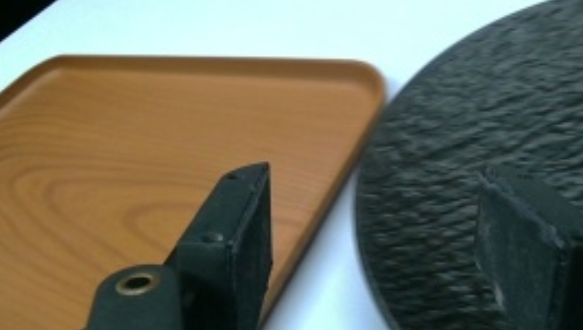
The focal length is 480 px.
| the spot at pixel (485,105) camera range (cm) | 20.2 |
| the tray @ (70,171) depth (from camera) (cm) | 32.6 |
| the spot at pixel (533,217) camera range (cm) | 7.5 |
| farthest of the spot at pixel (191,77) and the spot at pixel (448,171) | spot at pixel (191,77) |
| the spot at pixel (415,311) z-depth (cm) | 14.9 |
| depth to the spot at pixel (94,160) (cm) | 32.4 |
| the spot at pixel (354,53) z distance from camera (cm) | 29.7 |
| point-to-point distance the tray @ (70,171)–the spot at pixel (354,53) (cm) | 20.1 |
